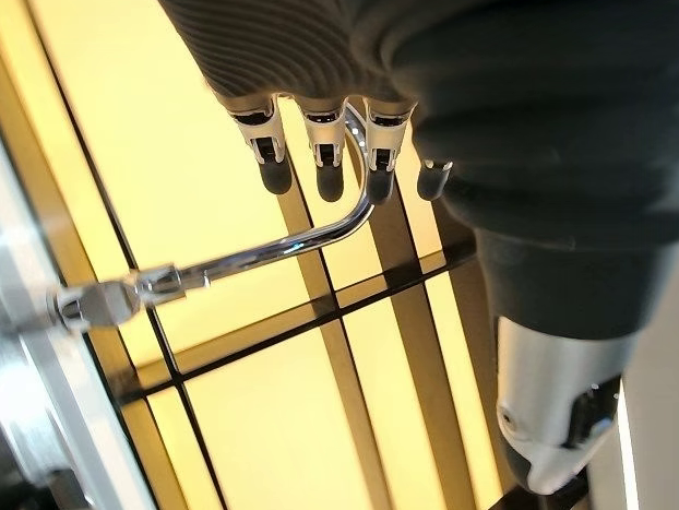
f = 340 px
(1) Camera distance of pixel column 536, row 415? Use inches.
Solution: 2.9 in.
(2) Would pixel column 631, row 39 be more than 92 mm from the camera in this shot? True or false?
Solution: False.
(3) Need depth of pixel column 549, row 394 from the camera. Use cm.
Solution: 7.0 cm.
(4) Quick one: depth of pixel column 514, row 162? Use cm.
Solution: 5.6 cm.
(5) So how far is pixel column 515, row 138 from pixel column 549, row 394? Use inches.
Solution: 2.1 in.
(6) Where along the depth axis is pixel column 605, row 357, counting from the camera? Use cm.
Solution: 6.3 cm.
